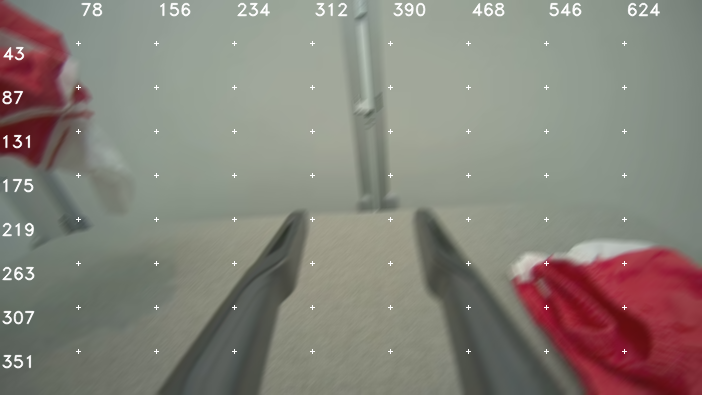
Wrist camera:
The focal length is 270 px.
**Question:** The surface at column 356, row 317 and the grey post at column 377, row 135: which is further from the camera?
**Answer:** the grey post at column 377, row 135

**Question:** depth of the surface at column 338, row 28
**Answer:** 57.2 centimeters

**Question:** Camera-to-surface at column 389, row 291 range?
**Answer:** 27.7 centimeters

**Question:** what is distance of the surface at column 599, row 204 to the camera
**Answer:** 41.0 centimeters

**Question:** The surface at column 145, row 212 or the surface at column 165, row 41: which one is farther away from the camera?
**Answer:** the surface at column 145, row 212

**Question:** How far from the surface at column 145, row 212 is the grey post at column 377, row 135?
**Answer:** 76.5 centimeters

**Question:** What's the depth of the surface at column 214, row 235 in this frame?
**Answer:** 42.7 centimeters

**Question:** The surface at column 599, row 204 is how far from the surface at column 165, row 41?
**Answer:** 92.2 centimeters

